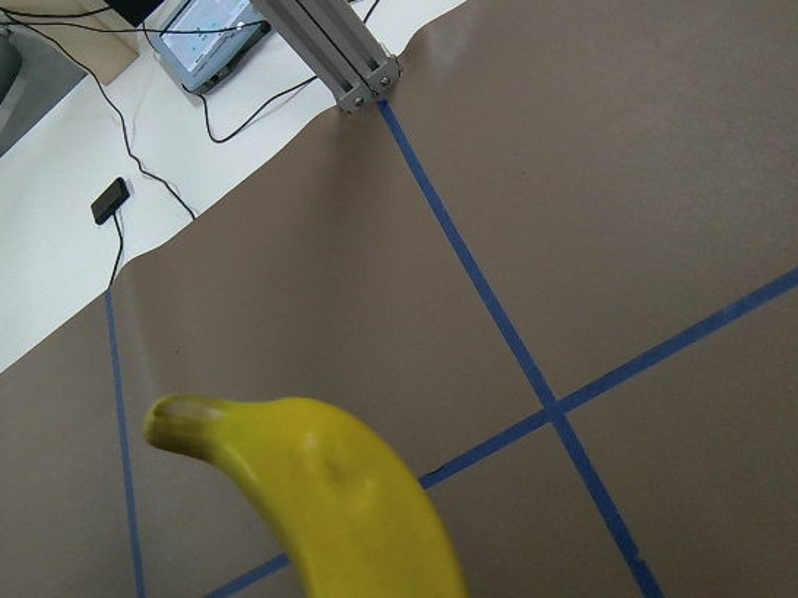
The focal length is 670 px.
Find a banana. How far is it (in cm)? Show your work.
Location: (363, 535)
Edges: (288, 553), (400, 458)
Size in pixels = √((400 − 288)² + (553 − 458)²) = 147 px
True size ≈ 3.6 cm
Depth = focal length × true size ÷ size in pixels = 670 × 3.6 ÷ 147 = 16.4 cm
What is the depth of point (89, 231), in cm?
110.1
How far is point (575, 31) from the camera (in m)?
0.569
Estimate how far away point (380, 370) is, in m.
0.550
